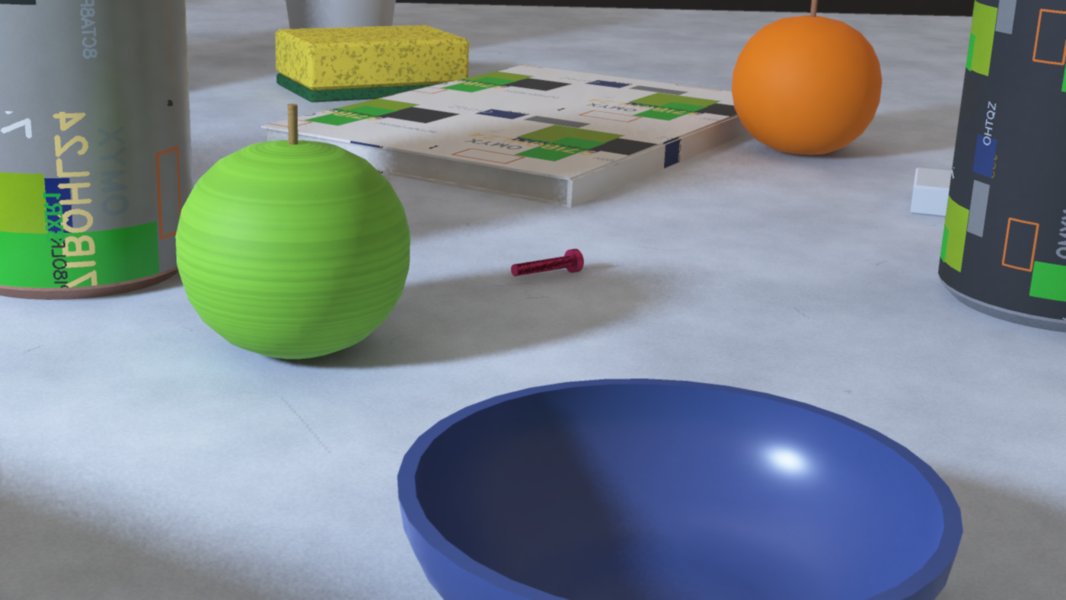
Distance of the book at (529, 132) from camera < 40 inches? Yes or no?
yes
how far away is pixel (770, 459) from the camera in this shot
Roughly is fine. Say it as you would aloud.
eleven inches
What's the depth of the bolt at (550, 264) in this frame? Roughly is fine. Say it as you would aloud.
seventeen inches
